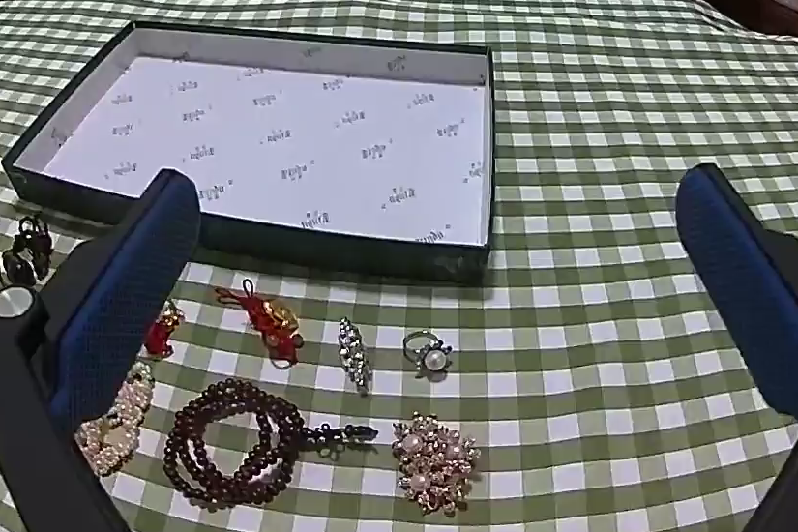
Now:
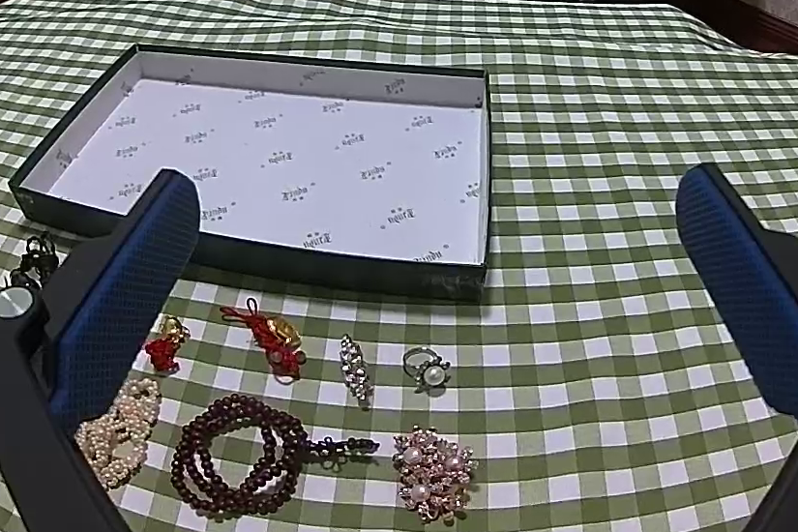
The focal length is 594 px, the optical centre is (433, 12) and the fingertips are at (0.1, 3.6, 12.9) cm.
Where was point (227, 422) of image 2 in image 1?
[222, 407]
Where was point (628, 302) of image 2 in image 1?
[634, 285]
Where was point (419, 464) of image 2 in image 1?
[419, 452]
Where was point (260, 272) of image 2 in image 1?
[258, 253]
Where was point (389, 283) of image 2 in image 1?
[390, 265]
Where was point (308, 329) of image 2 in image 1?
[305, 311]
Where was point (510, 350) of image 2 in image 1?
[513, 334]
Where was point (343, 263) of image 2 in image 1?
[343, 244]
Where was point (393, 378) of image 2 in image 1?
[393, 363]
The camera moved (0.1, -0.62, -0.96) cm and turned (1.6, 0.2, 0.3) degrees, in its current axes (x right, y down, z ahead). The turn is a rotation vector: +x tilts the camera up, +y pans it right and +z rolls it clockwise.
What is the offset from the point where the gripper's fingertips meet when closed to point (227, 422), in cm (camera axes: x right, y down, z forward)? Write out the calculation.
Match in image 1: (222, 407)
Lens distortion: too large to triangulate
Depth ~ 23.4 cm
Right of the camera ~ -10.4 cm
Down from the camera ~ 20.7 cm
From the fingertips = (right, down, depth) - fingertips = (-10.4, 20.7, 23.4) - (0.1, 3.6, 12.9) = (-10.5, 17.1, 10.5) cm
Is that point where the fingertips would close? no
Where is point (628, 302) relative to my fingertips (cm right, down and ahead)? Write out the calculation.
Match in image 1: (634, 285)
Lens distortion: too large to triangulate
Depth ~ 31.8 cm
Right of the camera ~ 11.9 cm
Down from the camera ~ 17.7 cm
From the fingertips = (right, down, depth) - fingertips = (11.9, 17.7, 31.8) - (0.1, 3.6, 12.9) = (11.8, 14.1, 18.9) cm
Is that point where the fingertips would close? no
